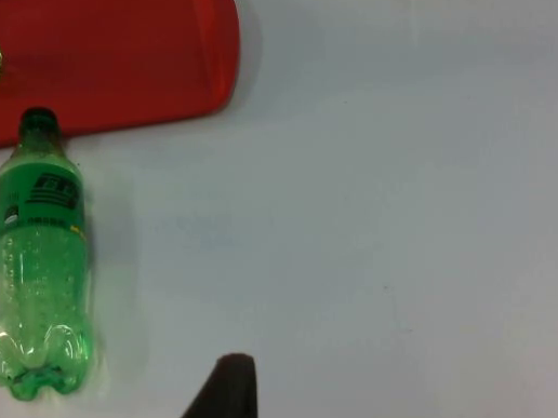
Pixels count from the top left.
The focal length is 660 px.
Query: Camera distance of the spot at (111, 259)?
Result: 489 millimetres
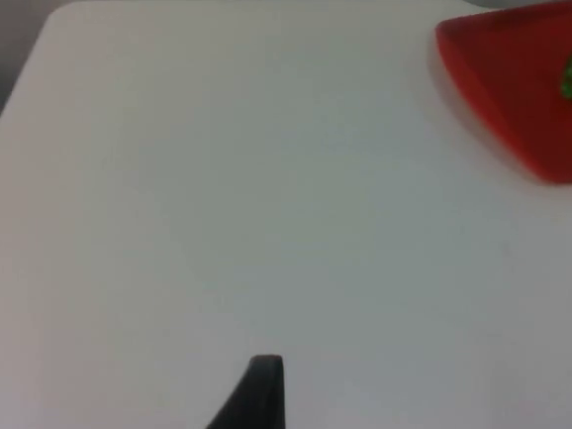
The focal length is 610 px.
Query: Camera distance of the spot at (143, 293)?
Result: 472 millimetres
